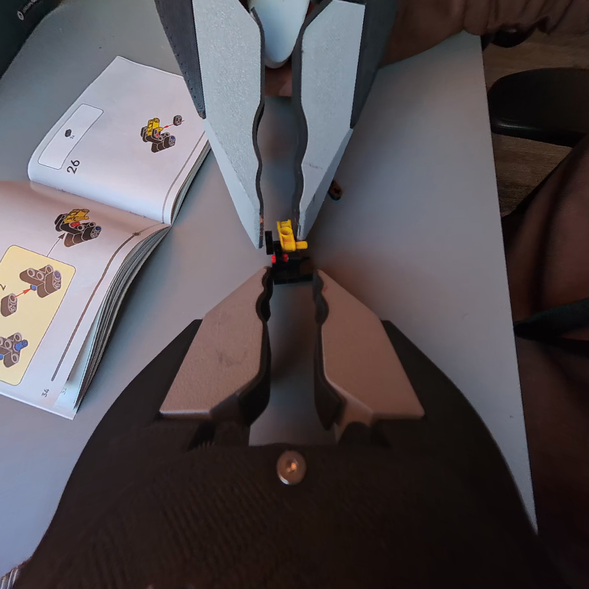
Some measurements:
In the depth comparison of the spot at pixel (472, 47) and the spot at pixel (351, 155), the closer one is the spot at pixel (351, 155).
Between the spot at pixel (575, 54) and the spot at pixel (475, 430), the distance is 212.3cm.
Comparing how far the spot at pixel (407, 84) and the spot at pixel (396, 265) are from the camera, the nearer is the spot at pixel (396, 265).
